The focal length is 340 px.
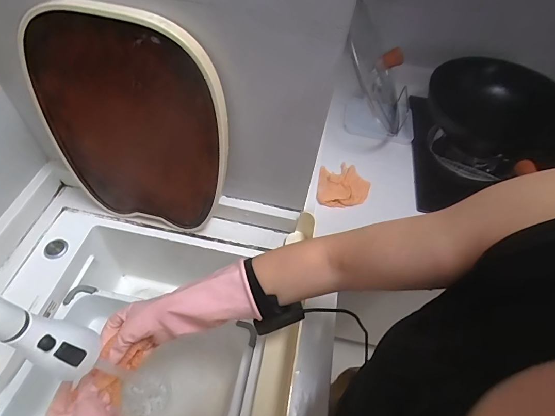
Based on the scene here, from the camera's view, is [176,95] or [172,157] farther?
[172,157]

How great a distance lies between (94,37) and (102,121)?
0.452ft

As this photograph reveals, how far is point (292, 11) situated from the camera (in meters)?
0.36

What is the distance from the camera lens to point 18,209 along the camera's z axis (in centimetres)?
61.3

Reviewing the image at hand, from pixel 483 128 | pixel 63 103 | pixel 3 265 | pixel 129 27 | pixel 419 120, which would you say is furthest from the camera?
pixel 419 120

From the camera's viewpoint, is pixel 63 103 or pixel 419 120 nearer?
pixel 63 103

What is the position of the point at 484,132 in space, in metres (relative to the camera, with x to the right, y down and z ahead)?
(0.459, -0.168, 0.766)

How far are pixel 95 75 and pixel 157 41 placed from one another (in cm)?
12.1

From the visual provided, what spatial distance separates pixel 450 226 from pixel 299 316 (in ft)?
0.84

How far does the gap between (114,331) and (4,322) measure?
8.83 inches

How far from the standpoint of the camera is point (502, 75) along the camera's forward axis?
77.5 centimetres

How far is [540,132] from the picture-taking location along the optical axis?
0.78 m

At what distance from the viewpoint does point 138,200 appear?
2.073 ft

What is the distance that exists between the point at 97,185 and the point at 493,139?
33.21 inches

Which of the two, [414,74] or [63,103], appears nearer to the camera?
[63,103]

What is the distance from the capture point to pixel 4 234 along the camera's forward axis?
0.59 meters

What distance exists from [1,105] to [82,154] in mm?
149

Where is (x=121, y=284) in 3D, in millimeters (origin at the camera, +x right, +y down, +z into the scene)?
(-369, 179, 812)

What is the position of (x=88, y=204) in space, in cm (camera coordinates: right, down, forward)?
(-37.7, -0.8, 68.0)

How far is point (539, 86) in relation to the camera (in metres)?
0.74

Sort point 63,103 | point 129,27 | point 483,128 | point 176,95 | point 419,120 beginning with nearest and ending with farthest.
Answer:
1. point 129,27
2. point 176,95
3. point 63,103
4. point 483,128
5. point 419,120

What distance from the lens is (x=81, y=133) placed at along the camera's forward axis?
0.53m

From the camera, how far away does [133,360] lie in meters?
0.48
